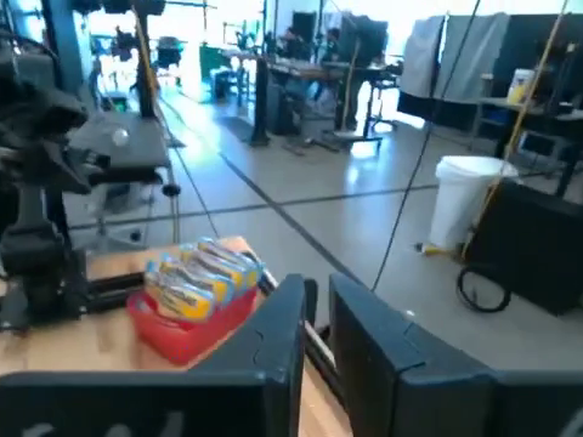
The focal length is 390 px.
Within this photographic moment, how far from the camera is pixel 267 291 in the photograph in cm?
74.4

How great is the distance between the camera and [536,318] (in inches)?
84.06

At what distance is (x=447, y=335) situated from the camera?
1956 mm

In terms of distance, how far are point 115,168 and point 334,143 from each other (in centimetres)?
433.1

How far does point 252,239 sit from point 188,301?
2.133m

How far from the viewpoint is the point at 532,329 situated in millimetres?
2047

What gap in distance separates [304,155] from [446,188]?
224.5 centimetres

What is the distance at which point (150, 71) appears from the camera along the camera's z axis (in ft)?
4.049

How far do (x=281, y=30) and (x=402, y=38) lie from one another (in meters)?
1.732

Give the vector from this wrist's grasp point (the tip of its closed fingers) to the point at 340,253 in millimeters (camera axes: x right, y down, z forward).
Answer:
(318, 212, 2532)

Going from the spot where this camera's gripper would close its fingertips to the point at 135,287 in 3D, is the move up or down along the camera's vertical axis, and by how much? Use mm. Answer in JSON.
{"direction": "down", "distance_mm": 108}

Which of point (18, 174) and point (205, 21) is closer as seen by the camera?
point (18, 174)

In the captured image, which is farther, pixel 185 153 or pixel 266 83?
pixel 266 83

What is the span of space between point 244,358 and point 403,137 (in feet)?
19.817

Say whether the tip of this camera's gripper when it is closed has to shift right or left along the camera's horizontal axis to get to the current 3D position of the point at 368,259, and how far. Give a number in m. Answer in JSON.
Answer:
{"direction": "right", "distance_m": 0.496}

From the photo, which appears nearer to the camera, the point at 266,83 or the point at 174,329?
the point at 174,329

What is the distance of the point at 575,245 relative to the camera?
2.032 m

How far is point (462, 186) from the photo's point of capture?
97.99 inches

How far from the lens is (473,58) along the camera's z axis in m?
5.567

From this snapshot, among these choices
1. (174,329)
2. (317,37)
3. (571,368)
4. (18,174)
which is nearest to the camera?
(18,174)

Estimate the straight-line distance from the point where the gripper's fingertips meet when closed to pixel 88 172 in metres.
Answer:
0.534

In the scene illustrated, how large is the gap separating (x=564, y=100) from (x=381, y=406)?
294.5 centimetres

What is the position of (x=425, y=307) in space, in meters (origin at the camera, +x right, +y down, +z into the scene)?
(0.727, 0.484, 2.153)

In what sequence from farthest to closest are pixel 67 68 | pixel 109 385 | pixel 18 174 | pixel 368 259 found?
pixel 368 259, pixel 67 68, pixel 18 174, pixel 109 385

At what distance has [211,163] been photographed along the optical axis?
4.118m

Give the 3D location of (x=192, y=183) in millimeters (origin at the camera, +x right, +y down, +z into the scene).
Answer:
(-868, -303, 3439)

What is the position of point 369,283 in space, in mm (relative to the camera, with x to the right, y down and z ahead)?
(460, 383, 2339)
